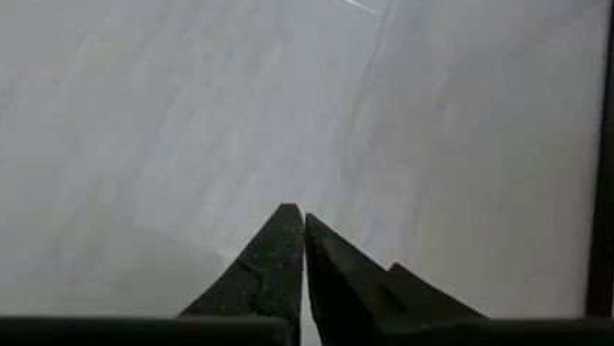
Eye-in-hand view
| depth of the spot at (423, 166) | 0.202 meters. |
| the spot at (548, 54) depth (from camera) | 0.240 meters. |
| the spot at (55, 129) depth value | 0.162 meters. |
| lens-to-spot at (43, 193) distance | 0.155 meters. |
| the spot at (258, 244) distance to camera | 0.084 meters. |
